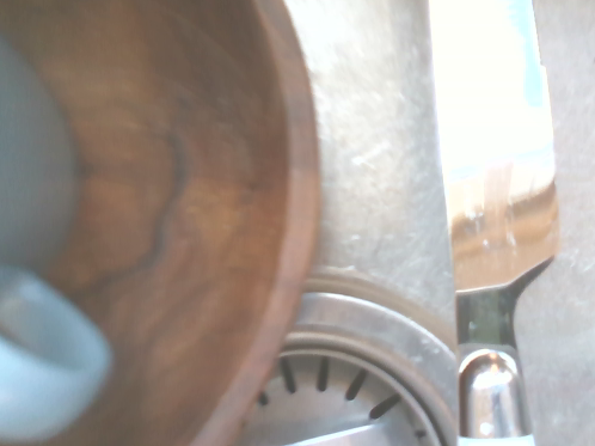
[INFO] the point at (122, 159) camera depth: 7 in
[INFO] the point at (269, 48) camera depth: 6 in
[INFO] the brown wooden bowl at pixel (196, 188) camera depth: 7 in
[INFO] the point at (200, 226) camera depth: 7 in
